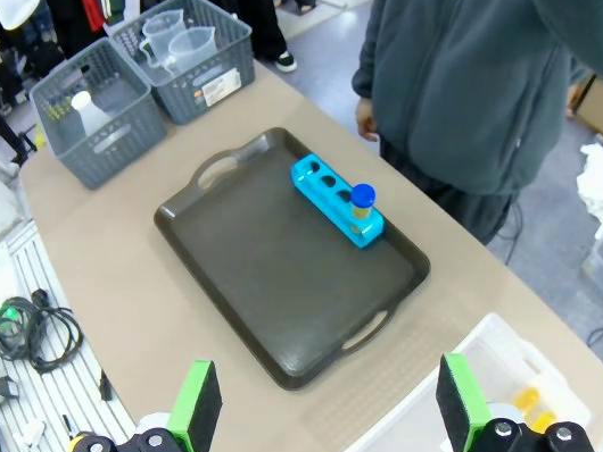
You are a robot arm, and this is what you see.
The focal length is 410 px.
How far is pixel (523, 333) from where the picture was taken, in cm? Format: JSON
Answer: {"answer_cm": 54.5}
Quick check: how far is pixel (523, 333) from pixel (560, 387), in cm? Format: JSON
Answer: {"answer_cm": 11.6}
Find the depth of pixel (1, 357). Measure in cm. Format: JSON
Answer: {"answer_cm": 71.8}
Pixel (1, 357) and pixel (114, 438): distance, in cm? Format: JSON
Answer: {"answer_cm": 34.2}
Looking at this photo, would you say pixel (77, 344) is nearer to the camera than pixel (456, 136)? Format: JSON
Answer: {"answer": false}
which one is more distant pixel (114, 438) or pixel (560, 387)
Format: JSON
Answer: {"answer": "pixel (114, 438)"}
